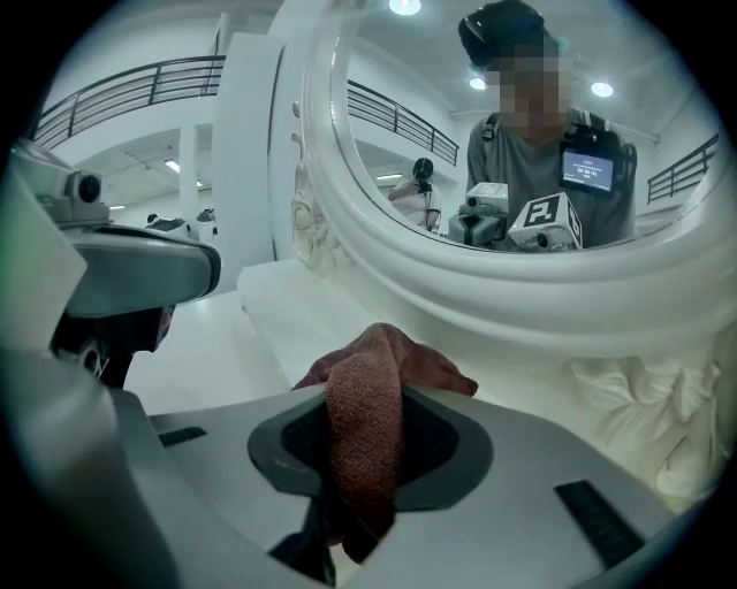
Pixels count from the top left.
- Which one is farther, camera-wise: the point at x=384, y=270 or the point at x=486, y=299? Answer in a sentence.
- The point at x=384, y=270 is further away.
- Report the depth value at the point at x=251, y=244. In mm, please. Roughly is fine. Tell me briefly.
- Depth: 802 mm.
- What is the depth value of the cloth (mm)? Roughly is fine. Answer in a sentence.
- It's roughly 72 mm from the lens.
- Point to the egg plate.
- I can't spot any egg plate.
